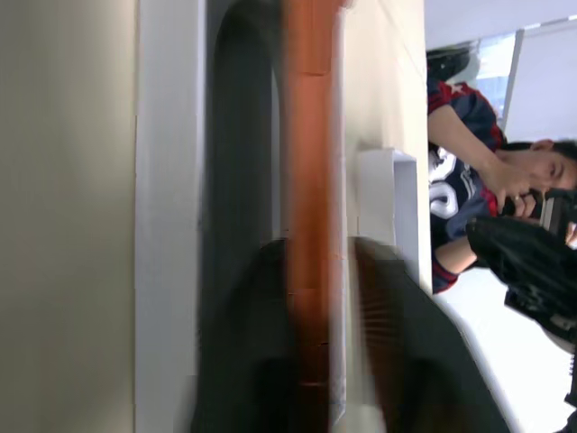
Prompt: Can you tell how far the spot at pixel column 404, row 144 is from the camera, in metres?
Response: 0.422

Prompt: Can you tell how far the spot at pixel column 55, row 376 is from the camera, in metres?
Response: 0.080

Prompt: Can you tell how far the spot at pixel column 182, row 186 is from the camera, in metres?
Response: 0.099

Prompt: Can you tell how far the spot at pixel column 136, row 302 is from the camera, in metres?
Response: 0.096

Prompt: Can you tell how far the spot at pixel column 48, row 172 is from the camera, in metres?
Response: 0.077

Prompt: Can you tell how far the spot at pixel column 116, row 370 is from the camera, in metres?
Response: 0.092

